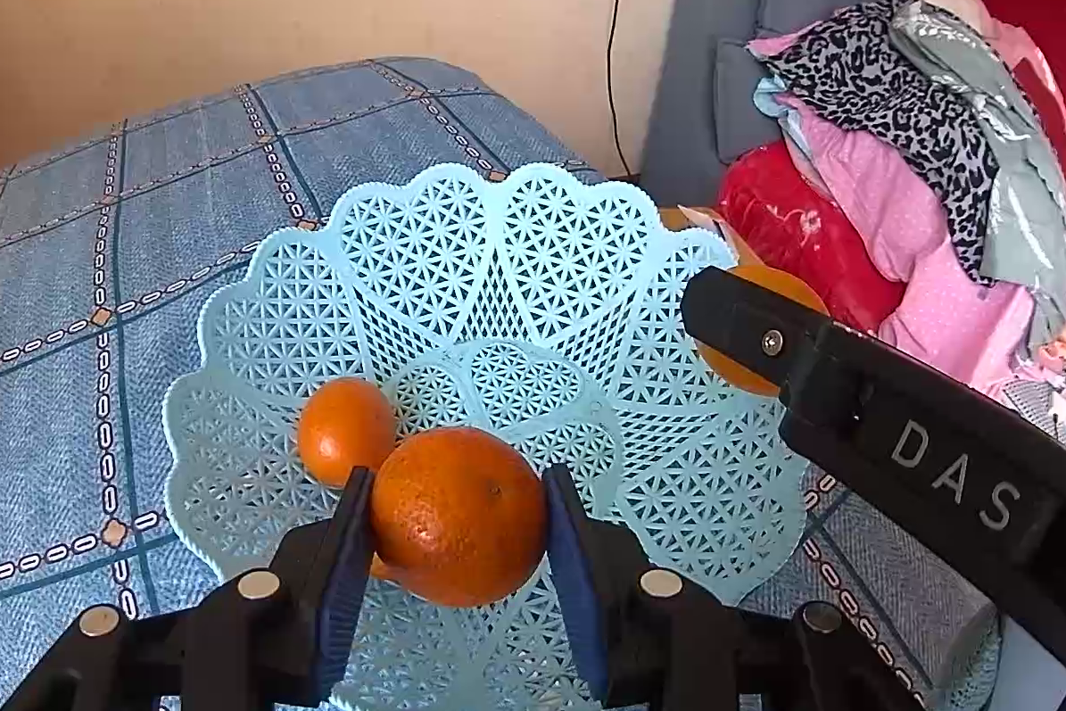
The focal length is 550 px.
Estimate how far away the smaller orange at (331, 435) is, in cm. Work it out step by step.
True size ~ 3.8 cm
Opposite edges: (296, 451), (393, 407)
Size in the image = sqrt((393 - 296)**2 + (451 - 407)**2) = 107 px
Distance = focal length * true size / size in the image = 550 * 3.8 / 107 = 19.5 cm
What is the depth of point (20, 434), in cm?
20.6
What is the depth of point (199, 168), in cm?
35.3
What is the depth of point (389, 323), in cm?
24.4
